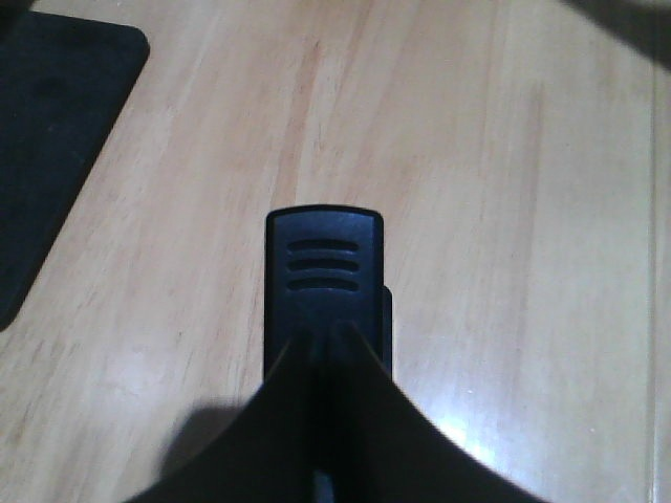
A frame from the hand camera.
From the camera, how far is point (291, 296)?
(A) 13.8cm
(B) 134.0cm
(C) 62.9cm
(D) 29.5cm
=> (A)
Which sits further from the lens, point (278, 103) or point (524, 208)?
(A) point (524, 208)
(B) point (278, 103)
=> (B)
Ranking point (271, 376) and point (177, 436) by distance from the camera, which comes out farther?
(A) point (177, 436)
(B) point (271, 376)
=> (A)
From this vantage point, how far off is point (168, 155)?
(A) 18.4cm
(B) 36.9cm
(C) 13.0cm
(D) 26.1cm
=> (D)
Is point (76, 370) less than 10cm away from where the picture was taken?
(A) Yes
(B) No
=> (B)
